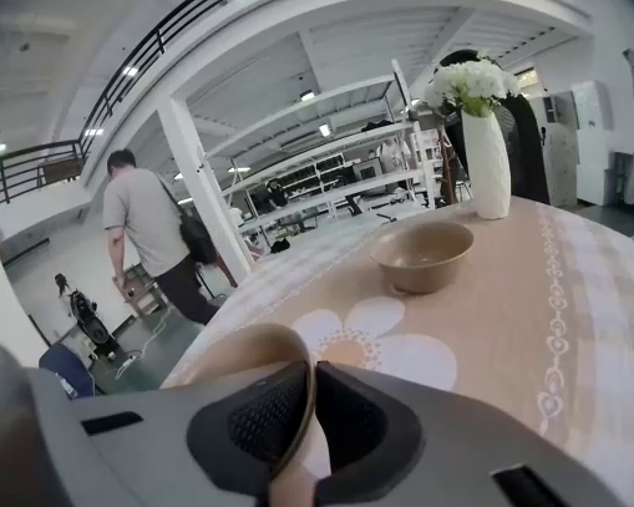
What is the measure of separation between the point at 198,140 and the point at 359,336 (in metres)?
2.36

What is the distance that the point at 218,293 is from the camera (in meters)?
3.02

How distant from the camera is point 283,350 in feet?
0.40

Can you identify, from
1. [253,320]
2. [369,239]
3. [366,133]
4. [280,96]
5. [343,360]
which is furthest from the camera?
[280,96]

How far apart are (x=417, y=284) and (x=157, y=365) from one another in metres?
2.69

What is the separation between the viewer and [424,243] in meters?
0.24

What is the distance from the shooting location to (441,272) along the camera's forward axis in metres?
0.16

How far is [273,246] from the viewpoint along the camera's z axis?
6.769 ft

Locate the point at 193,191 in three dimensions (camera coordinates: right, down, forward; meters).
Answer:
(-1.249, -0.656, 1.686)

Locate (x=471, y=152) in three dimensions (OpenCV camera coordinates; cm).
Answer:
(26.4, -17.9, 25.4)

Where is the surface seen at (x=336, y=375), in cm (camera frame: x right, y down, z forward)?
(1.0, 6.2, 8.4)

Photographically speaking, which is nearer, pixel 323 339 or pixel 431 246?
pixel 323 339

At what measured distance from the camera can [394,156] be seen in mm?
2094

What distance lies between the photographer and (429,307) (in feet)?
0.56

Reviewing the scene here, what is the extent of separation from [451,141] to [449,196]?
5.140ft

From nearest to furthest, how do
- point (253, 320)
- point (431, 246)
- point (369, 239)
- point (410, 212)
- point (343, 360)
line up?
point (343, 360) → point (431, 246) → point (253, 320) → point (369, 239) → point (410, 212)

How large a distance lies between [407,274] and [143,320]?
4.98m

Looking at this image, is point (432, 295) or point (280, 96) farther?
point (280, 96)

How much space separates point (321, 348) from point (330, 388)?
0.09 metres

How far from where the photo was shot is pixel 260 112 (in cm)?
304.3

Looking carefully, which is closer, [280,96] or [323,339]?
[323,339]

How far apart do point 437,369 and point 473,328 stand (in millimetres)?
51

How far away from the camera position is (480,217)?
0.29m
